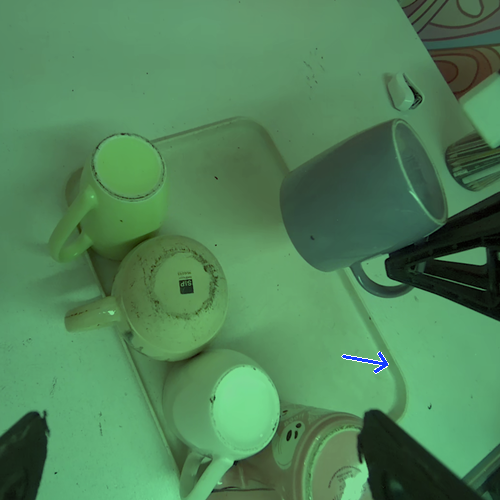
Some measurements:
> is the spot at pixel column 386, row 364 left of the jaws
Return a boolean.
False
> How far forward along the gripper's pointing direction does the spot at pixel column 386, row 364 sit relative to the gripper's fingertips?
About 222 mm.
